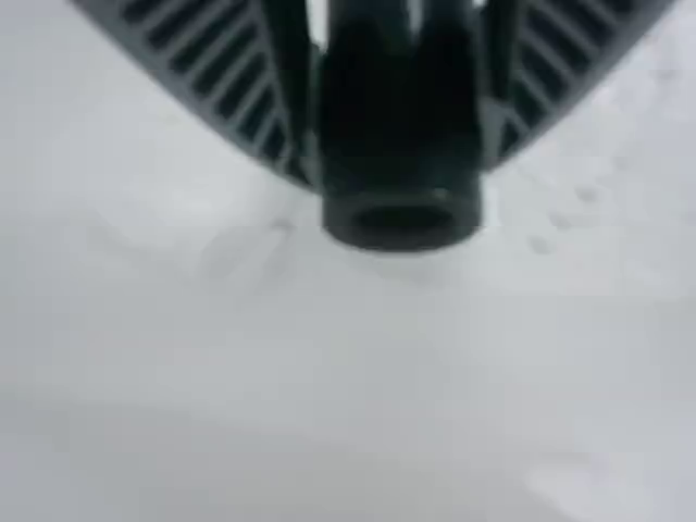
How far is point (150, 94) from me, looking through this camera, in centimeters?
15.8
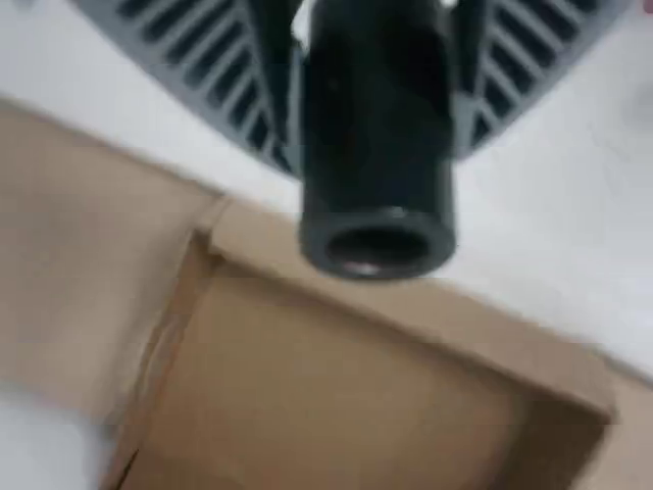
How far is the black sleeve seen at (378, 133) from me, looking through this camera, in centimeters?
10.2
